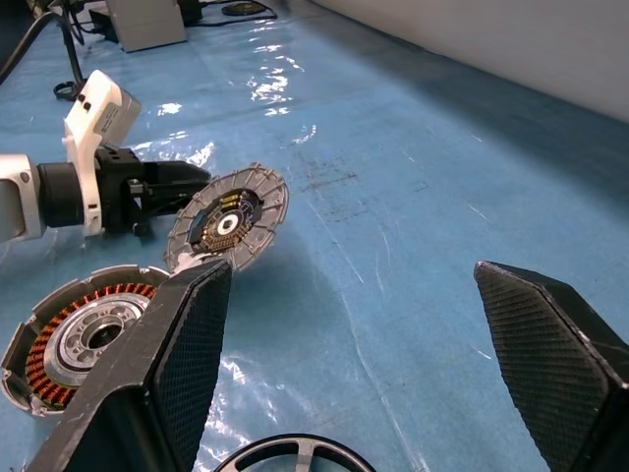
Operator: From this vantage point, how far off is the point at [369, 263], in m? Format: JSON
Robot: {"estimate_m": 0.267}
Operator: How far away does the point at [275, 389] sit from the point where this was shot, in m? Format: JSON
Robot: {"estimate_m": 0.204}
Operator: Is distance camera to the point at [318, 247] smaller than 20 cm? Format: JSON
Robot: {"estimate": false}
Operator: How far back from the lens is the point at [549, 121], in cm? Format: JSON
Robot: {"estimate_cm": 39.6}
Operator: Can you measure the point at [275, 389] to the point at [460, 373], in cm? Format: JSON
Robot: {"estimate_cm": 9.8}
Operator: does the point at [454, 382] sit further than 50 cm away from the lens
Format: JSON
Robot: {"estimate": false}
